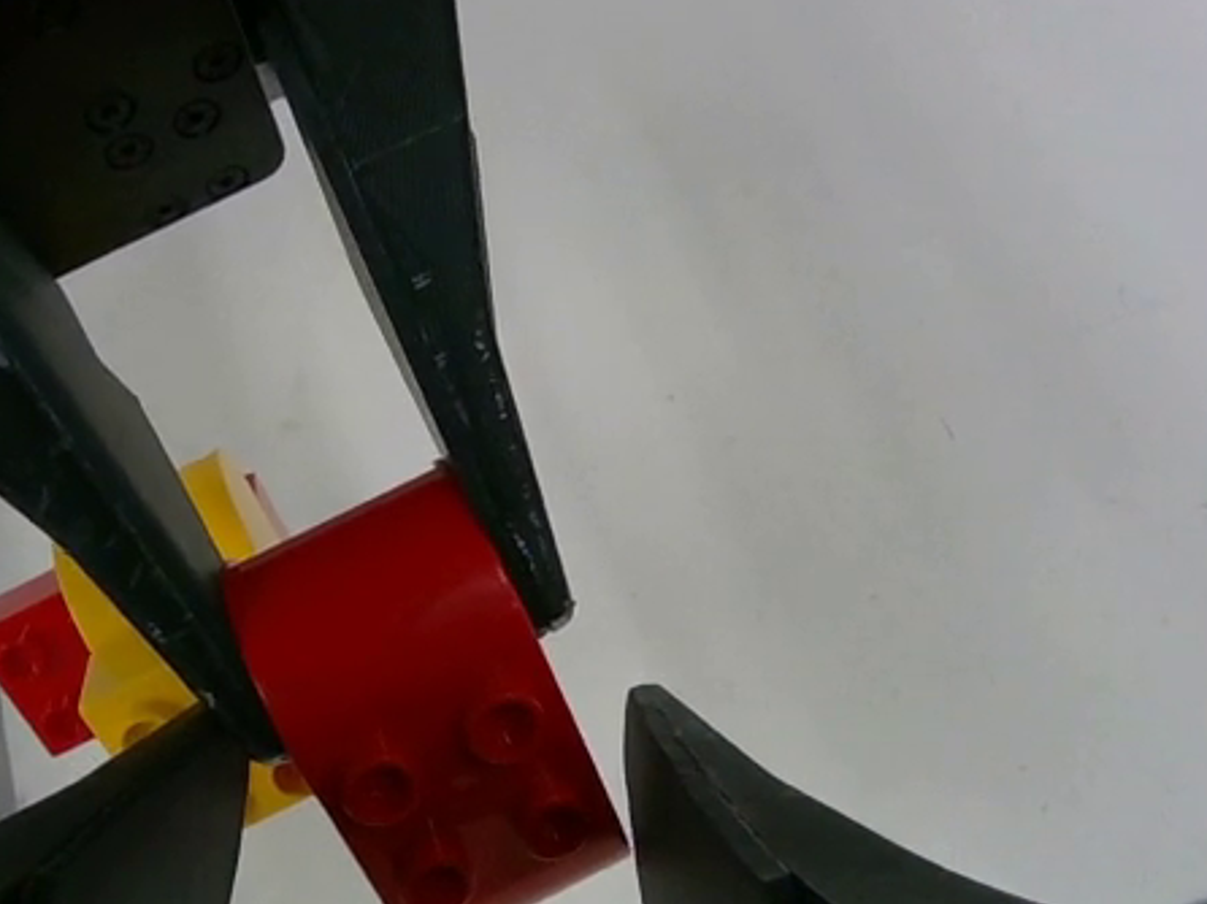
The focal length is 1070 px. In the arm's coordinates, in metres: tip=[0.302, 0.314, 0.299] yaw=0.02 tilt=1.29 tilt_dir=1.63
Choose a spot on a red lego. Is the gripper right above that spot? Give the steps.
Red lego: pixel (388, 637)
Where the gripper would land: (436, 714)
Offset right in the picture ≈ -0.001 m
Offset up in the picture ≈ 0.001 m
Picture right, in the arm's axes = (cos(yaw), sin(yaw)) = (cos(0.02), sin(0.02)) = (1.000, 0.020)
Picture up, in the arm's axes = (-sin(yaw), cos(yaw)) = (-0.020, 1.000)
Move = offset right · picture right + offset up · picture up = -0.001 · (1.000, 0.020) + 0.001 · (-0.020, 1.000) = (-0.001, 0.001) m
New position = tip + move = (0.302, 0.314) + (-0.001, 0.001) = (0.301, 0.315) m
Length of the move = √((-0.001)² + 0.001²) = 0.001 m
Lined up (within 0.02 m)? 0.001 < 0.02, so yes
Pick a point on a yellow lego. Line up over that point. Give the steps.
Yellow lego: pixel (133, 691)
Where the gripper would land: (436, 714)
Offset right in the picture ≈ -0.047 m
Offset up in the picture ≈ 0.007 m
Picture right, in the arm's axes = (cos(yaw), sin(yaw)) = (cos(0.02), sin(0.02)) = (1.000, 0.020)
Picture up, in the arm's axes = (-sin(yaw), cos(yaw)) = (-0.020, 1.000)
Move = offset right · picture right + offset up · picture up = -0.047 · (1.000, 0.020) + 0.007 · (-0.020, 1.000) = (-0.047, 0.006) m
New position = tip + move = (0.302, 0.314) + (-0.047, 0.006) = (0.255, 0.320) m
Length of the move = √((-0.047)² + 0.006²) = 0.047 m
Lined up to begin with (within 0.02 m)? 0.047 ≥ 0.02, so no
